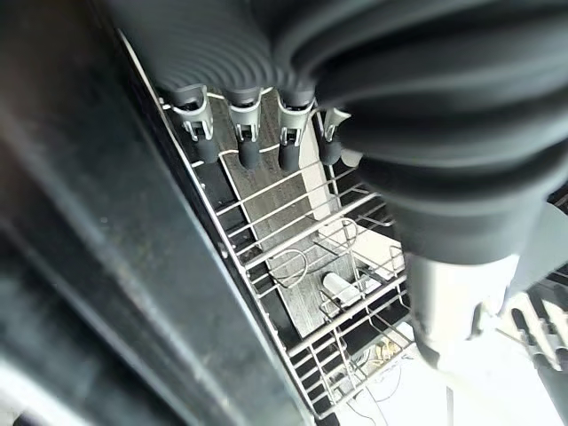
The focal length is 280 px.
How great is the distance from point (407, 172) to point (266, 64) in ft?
0.142

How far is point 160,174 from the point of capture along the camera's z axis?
11.6 cm

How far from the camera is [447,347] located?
0.360 feet

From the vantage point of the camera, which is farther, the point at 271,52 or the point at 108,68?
the point at 108,68

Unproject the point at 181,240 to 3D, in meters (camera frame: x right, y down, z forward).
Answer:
(-0.047, 0.005, 0.125)

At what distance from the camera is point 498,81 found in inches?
1.74

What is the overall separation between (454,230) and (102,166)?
0.383 feet

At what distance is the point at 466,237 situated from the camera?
68 mm

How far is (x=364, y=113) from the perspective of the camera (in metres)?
0.062

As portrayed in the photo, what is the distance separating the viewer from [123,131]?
0.106 meters

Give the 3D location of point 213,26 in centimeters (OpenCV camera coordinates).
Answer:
(-1.6, -4.4, 6.1)

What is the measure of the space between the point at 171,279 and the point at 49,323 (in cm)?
4.2

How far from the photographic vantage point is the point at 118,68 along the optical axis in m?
0.102

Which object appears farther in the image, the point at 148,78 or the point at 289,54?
the point at 148,78

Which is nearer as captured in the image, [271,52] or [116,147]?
[271,52]

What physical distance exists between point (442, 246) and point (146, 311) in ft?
0.376

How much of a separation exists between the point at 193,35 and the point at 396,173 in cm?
5.7

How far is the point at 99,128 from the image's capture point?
0.332ft

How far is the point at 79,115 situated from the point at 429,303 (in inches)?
5.36

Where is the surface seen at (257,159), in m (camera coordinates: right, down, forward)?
(-0.019, -0.045, 0.181)

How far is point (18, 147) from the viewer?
8.7cm
